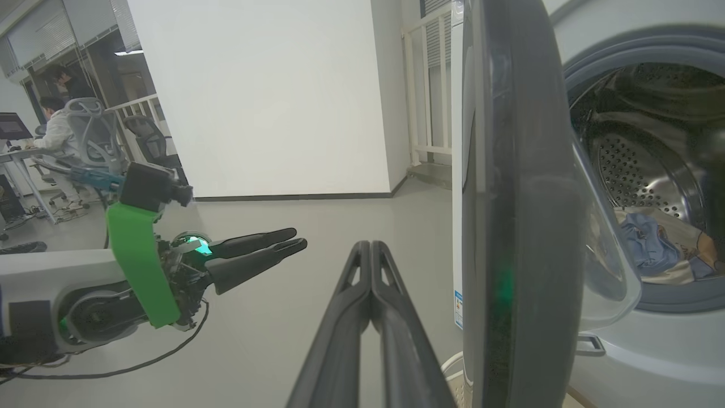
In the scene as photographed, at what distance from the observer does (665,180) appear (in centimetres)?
51.0

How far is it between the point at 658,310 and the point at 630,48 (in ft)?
1.05

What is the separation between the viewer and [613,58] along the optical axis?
1.012 feet

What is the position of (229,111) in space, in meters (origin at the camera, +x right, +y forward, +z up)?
(-1.001, 2.158, 0.877)

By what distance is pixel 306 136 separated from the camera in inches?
80.73

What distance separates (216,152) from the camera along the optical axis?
226.6cm

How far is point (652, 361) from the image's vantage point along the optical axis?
340 mm

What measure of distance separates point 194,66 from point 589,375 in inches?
105.52

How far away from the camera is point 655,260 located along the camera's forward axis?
361mm

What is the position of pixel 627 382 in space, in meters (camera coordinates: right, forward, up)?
(0.379, 0.364, -0.222)

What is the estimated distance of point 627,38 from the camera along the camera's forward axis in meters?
0.29

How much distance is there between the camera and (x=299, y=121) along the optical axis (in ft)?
6.67

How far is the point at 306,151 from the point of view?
2.08 m

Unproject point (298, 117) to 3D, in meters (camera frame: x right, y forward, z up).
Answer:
(-0.439, 2.027, 0.784)
